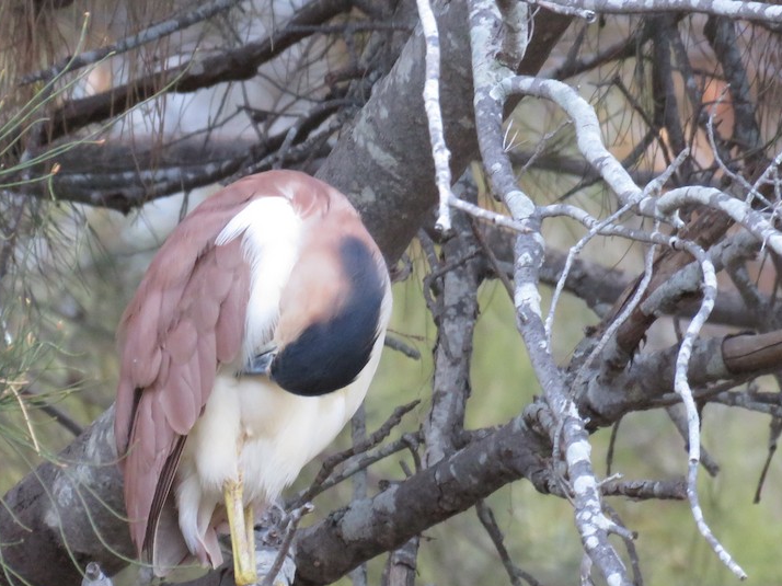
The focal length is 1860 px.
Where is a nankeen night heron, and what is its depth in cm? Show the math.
Location: (244, 360)
Edges: (162, 573), (315, 183)
Span in the image = sqrt((315 - 162)^2 + (573 - 183)^2) = 419 px
Physical span: about 40.0 cm
Distance = focal length * physical span / span in the image = 1860 * 40.0 / 419 = 177.6 cm
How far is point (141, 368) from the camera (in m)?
1.796
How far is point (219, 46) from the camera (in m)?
2.152
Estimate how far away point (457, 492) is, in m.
1.726
